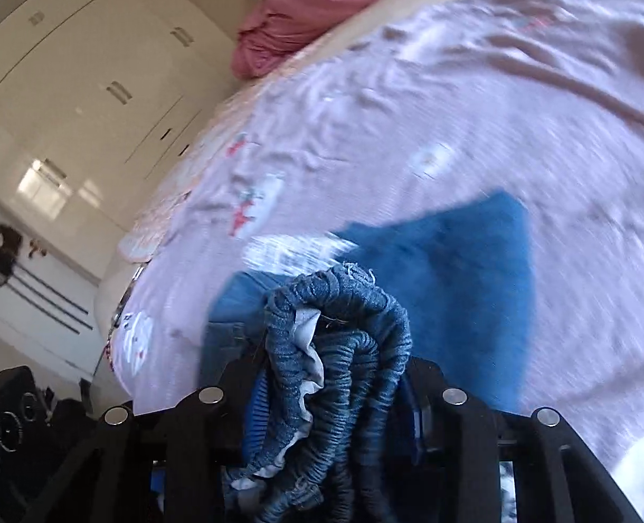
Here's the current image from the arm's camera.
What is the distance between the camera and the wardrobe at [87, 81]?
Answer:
166.6 cm
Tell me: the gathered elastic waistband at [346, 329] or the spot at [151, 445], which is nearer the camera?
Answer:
the spot at [151, 445]
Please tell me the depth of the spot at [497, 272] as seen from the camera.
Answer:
11.8 cm
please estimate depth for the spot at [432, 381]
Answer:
8.6 cm
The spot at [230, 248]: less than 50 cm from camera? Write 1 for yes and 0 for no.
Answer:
1
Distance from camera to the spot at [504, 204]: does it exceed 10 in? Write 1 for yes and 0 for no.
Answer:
0
